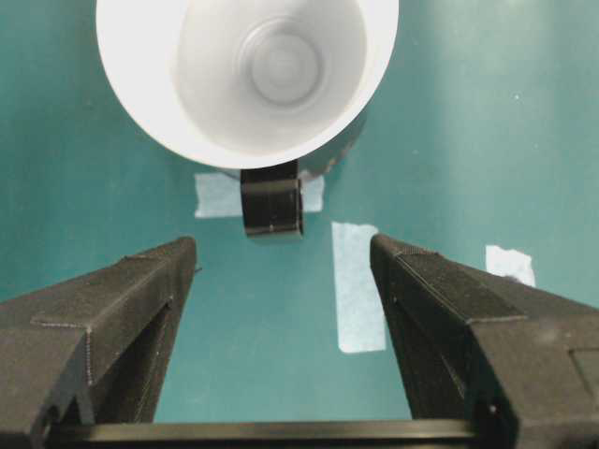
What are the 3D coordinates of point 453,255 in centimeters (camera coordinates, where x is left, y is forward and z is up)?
(-6.3, 22.7, -1.3)

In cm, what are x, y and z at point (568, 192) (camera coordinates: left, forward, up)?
(-10.6, 22.6, 1.1)

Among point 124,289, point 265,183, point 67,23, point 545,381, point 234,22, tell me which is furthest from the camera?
point 67,23

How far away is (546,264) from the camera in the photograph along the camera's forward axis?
22.4 centimetres

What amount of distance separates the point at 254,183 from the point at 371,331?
0.084m

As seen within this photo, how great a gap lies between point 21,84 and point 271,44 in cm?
10.7

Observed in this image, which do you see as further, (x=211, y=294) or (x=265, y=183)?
(x=211, y=294)

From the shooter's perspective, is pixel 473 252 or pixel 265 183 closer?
pixel 265 183

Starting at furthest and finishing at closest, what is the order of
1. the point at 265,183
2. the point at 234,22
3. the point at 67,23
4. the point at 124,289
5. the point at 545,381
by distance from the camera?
the point at 67,23
the point at 234,22
the point at 265,183
the point at 124,289
the point at 545,381

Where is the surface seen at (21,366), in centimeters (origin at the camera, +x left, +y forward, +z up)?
(3.3, 7.4, -1.8)

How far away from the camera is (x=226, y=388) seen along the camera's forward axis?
0.752 ft

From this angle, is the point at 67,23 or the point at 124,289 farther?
the point at 67,23

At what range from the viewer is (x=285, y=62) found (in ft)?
0.738

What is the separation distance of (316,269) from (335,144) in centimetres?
4.9

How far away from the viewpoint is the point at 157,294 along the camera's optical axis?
0.118 meters

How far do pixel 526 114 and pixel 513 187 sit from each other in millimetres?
29

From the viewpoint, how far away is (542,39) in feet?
0.760

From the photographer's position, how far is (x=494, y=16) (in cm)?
23.4

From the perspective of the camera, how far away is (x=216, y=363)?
0.230 meters

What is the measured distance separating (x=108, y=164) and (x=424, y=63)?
13.3 cm

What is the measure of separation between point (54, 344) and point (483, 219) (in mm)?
183

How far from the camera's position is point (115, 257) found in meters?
0.237

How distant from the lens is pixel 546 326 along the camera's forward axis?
8.1 centimetres
